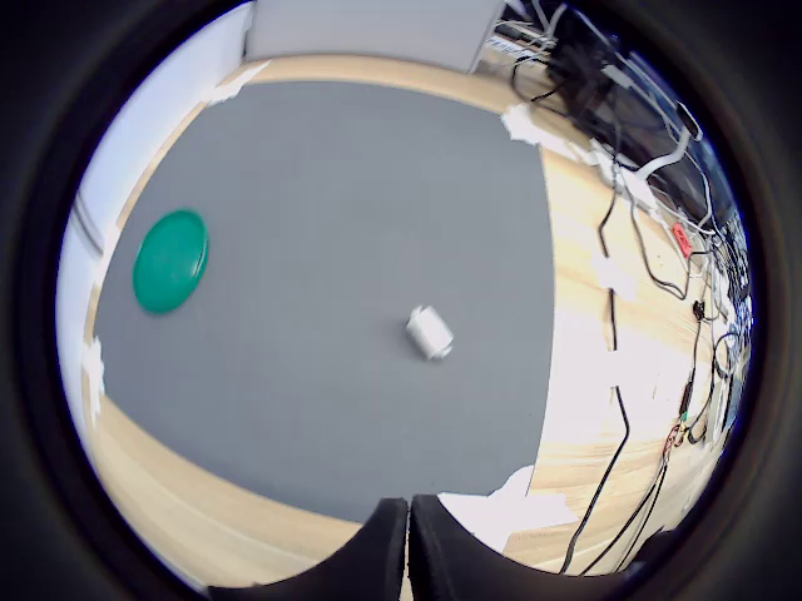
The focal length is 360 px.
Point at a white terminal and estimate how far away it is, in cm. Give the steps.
Position in the image: (427, 328)
Endpoints: (413, 310), (446, 355)
Size in pixels = sqrt((446 - 413)^2 + (355 - 310)^2) = 56 px
True size: about 3.1 cm
Distance from the camera = focal length * true size / size in pixels = 360 * 3.1 / 56 = 19.9 cm
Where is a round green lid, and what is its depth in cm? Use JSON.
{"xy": [171, 259], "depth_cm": 19.8}
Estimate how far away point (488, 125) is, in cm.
29.5
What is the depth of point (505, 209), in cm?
25.8
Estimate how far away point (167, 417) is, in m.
0.17
